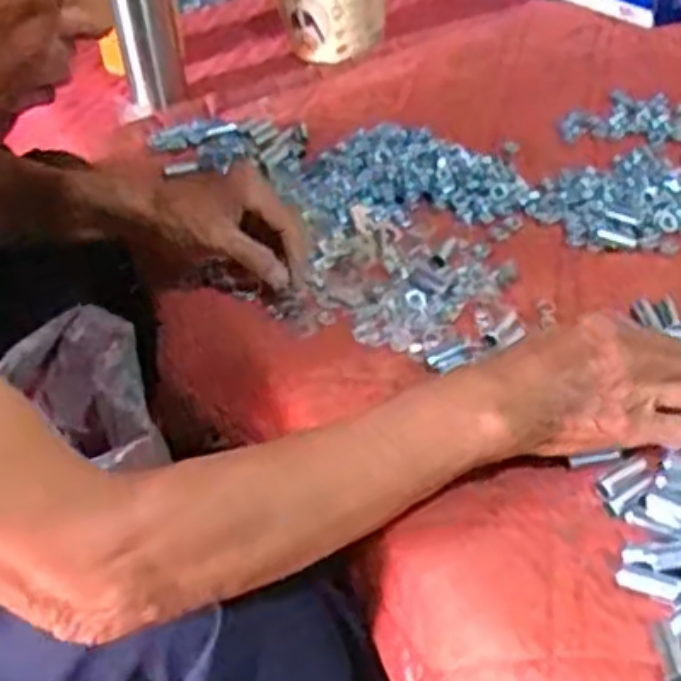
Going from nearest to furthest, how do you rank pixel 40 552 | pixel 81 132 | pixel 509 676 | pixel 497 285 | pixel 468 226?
pixel 40 552, pixel 509 676, pixel 497 285, pixel 468 226, pixel 81 132

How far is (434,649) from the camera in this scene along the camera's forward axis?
54.4cm

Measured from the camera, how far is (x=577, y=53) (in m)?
1.13

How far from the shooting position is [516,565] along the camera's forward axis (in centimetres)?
53.2

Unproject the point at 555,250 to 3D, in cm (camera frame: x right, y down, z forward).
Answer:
(17.6, -7.4, 79.2)

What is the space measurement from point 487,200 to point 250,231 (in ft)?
0.75

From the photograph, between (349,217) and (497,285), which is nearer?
(497,285)

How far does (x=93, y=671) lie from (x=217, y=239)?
0.32 metres

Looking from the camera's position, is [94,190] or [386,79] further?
[386,79]

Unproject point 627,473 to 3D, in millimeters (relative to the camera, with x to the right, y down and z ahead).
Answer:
(170, 79, 578)

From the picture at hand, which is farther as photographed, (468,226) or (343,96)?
(343,96)

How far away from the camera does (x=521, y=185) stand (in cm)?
87.0

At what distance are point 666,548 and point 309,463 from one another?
0.644 feet

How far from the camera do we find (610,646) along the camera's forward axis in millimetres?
495

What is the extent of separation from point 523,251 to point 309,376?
0.22m

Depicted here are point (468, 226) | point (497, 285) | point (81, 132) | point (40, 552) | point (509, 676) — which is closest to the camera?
point (40, 552)

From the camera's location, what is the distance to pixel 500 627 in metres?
0.52

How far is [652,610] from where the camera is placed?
1.666ft

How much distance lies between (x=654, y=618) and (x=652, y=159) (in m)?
0.50

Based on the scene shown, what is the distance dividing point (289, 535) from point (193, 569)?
0.05m

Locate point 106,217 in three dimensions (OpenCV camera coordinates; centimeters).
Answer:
(-18.2, -9.7, 78.0)

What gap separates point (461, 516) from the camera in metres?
0.57

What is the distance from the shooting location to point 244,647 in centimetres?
58.4
